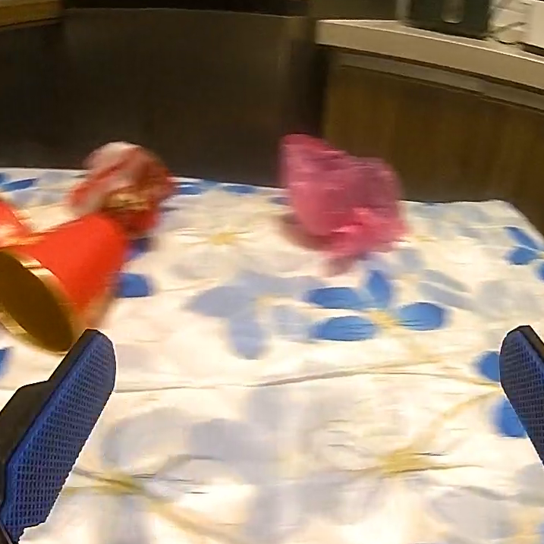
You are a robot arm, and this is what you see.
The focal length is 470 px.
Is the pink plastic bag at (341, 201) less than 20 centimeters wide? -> Yes
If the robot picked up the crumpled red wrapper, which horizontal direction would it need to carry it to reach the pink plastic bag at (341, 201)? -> right
